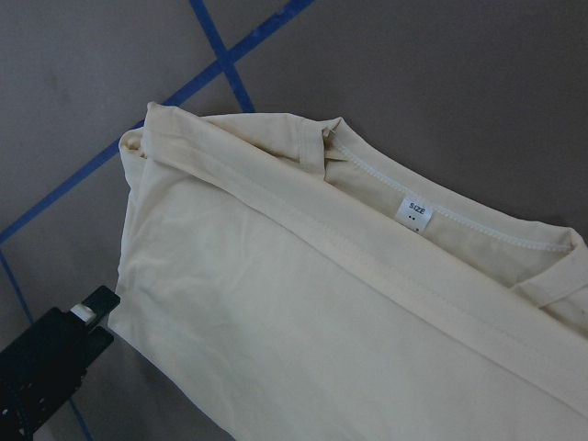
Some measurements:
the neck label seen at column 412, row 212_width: 0.8 in
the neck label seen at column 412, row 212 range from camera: 10.8 in
